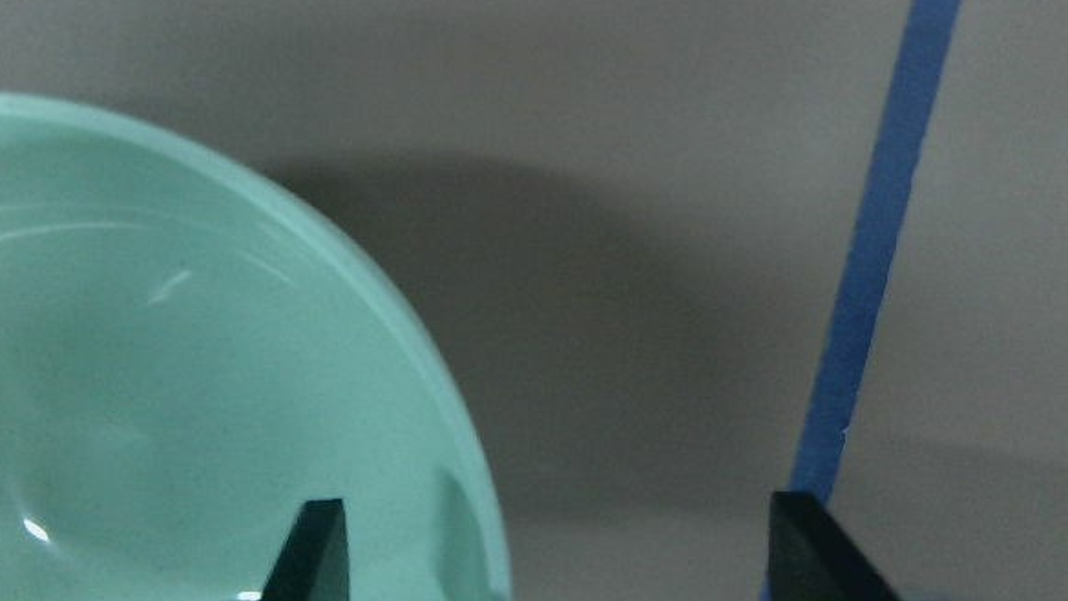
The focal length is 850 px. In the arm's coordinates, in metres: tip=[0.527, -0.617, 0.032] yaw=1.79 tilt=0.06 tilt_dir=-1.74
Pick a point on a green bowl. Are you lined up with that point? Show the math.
Green bowl: pixel (152, 357)
Going straight down, the gripper lands at: (552, 465)
Gap right in the picture ≈ -0.087 m
Gap up in the picture ≈ 0.027 m
Picture right, in the arm's axes = (cos(yaw), sin(yaw)) = (cos(1.79), sin(1.79)) = (-0.217, 0.976)
Picture up, in the arm's axes = (-sin(yaw), cos(yaw)) = (-0.976, -0.217)
Move = gap right · picture right + gap up · picture up = -0.087 · (-0.217, 0.976) + 0.027 · (-0.976, -0.217) = (-0.007, -0.091) m
New position = tip + move = (0.527, -0.617) + (-0.007, -0.091) = (0.520, -0.708) m
Length of the move = √((-0.007)² + (-0.091)²) = 0.091 m
Lined up (within 0.02 m)? 0.091 ≥ 0.02, so no
